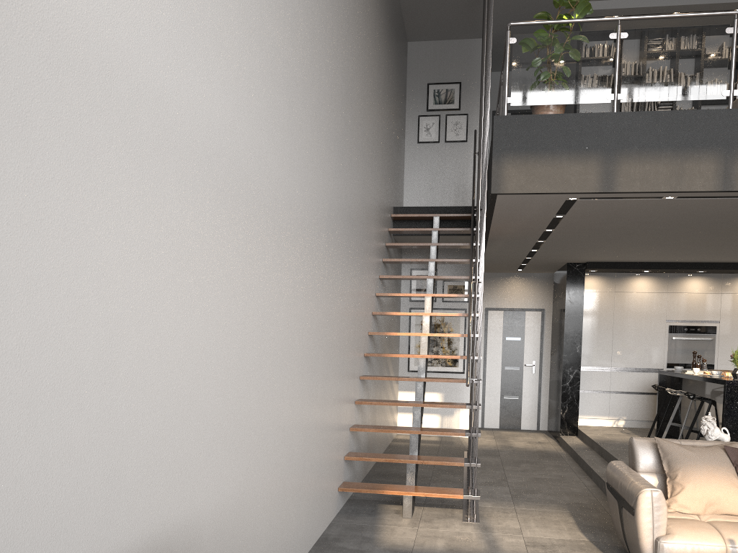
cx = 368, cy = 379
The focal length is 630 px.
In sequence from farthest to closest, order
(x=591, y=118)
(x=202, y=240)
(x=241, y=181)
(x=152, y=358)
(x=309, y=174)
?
1. (x=591, y=118)
2. (x=309, y=174)
3. (x=241, y=181)
4. (x=202, y=240)
5. (x=152, y=358)

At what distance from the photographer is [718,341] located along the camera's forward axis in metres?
9.19

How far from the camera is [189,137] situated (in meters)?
2.32

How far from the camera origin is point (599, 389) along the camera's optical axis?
31.1ft

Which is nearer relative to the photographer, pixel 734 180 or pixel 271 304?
pixel 271 304

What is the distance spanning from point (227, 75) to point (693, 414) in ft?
23.9

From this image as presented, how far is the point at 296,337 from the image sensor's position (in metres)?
3.86

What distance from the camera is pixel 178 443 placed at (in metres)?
2.31

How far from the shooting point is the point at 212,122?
2517 millimetres

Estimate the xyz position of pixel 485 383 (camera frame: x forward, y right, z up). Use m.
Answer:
(10.78, 1.99, -0.07)

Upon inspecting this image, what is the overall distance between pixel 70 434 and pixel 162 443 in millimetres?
526

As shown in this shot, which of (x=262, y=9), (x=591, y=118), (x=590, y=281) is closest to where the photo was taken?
(x=262, y=9)

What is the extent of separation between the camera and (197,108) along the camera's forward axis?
7.77 ft

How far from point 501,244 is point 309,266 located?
4072mm

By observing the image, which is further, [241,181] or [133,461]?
[241,181]

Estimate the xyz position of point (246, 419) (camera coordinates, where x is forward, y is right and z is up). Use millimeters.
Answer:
(3015, -587, -193)

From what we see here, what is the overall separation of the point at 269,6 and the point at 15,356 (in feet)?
8.18

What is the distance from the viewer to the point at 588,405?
31.3 ft

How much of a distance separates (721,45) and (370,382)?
4.27 m

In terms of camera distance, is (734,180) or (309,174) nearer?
(309,174)

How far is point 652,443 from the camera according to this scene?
14.7 feet

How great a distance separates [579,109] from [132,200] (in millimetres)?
8622

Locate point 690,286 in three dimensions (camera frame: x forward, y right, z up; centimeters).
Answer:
(920, 470, 136)
